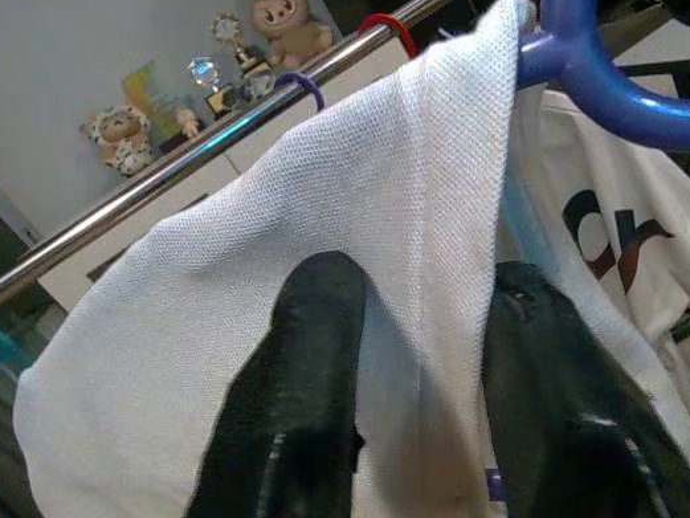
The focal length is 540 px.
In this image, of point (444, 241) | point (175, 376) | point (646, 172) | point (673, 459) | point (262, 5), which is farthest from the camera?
point (262, 5)

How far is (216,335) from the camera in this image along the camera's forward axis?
4.83 inches

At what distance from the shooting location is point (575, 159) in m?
0.49

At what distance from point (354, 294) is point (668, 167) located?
0.50 metres

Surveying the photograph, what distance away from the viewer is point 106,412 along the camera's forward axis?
0.15 m

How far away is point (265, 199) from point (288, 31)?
1104mm

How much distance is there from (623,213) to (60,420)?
487 mm

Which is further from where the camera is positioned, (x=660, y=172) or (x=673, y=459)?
(x=660, y=172)

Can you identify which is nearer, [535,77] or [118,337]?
[535,77]

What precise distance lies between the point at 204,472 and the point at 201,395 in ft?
0.23

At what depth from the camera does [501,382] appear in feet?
0.24

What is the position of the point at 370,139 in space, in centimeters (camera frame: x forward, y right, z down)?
(9.0, 0.4, -2.0)

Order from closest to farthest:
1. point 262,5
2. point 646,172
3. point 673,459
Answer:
point 673,459 < point 646,172 < point 262,5

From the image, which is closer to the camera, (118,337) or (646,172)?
(118,337)

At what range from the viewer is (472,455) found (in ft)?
0.32

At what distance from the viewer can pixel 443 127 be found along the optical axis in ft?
0.26

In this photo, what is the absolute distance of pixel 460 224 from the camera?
0.264 feet

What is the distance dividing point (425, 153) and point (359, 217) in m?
0.02

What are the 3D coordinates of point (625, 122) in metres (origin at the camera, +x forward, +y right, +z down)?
(0.071, 0.039, -0.019)

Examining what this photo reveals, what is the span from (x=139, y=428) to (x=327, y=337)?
9.7 cm

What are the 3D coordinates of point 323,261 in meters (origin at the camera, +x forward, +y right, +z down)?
(0.091, -0.003, 0.000)

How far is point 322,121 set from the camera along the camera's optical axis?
0.09m

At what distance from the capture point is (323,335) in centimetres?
7.1
